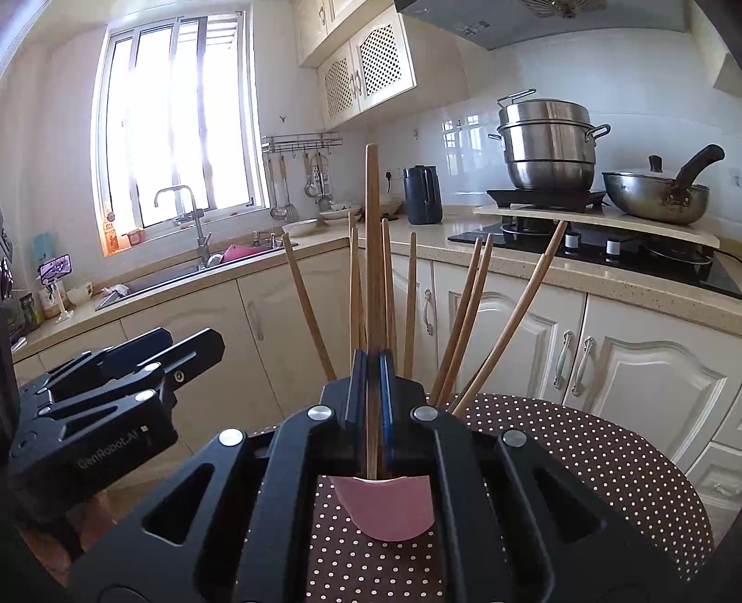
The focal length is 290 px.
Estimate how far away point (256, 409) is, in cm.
93.5
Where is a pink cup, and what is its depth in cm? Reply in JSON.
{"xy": [387, 509], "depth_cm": 13.4}
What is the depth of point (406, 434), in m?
0.07
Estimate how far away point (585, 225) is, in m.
0.50
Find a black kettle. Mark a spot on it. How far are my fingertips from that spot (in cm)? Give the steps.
Where the fingertips would meet: pixel (374, 365), depth ~ 12.9 cm
Black kettle: pixel (423, 208), depth ~ 104.3 cm
Ahead = object depth - fingertip depth = 104.3 - 12.9 = 91.4 cm
Right of the fingertips ~ 19.4 cm
Down from the fingertips ~ -33.2 cm
Total distance = sqrt(ahead**2 + right**2 + down**2) = sqrt(91.4**2 + 19.4**2 + (-33.2)**2) = 99.2 cm
